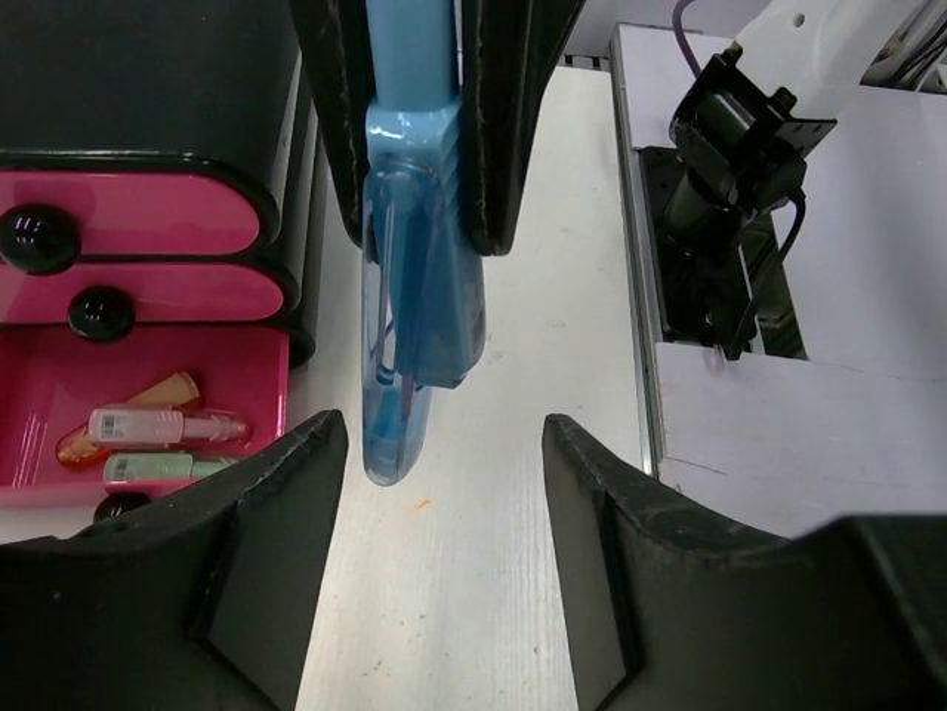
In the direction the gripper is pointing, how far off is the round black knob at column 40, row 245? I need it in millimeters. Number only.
106
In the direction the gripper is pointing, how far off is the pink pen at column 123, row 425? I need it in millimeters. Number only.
96
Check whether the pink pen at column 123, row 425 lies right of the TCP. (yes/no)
No.
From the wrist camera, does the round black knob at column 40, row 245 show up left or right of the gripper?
left
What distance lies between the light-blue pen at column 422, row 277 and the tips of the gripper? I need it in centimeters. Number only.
7.0
